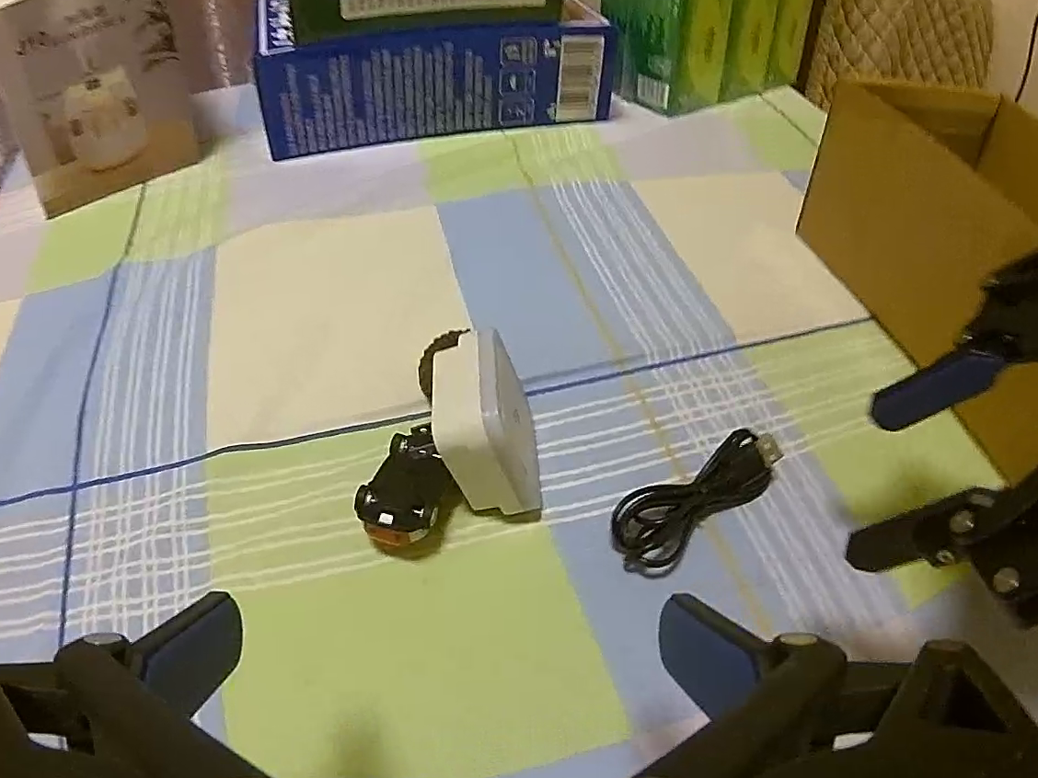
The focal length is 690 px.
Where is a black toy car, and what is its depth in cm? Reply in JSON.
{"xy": [401, 505], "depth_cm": 27.2}
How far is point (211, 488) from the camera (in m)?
0.305
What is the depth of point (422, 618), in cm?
26.7
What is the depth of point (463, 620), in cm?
26.6
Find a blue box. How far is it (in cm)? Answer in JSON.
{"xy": [360, 90], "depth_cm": 45.8}
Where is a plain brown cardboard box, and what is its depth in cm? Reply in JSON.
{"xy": [932, 186], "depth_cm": 29.5}
